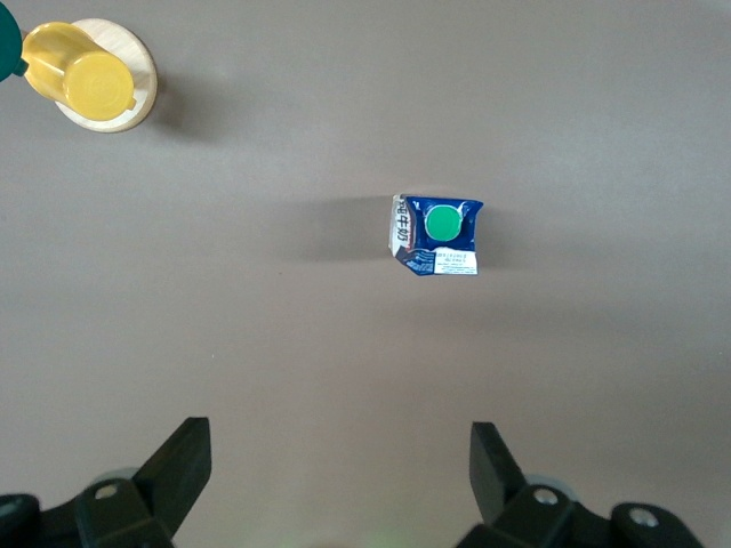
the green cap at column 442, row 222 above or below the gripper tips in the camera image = above
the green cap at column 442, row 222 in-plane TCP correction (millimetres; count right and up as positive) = [+75, +92]
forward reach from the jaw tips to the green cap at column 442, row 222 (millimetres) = 236
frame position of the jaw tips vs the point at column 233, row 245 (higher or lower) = lower
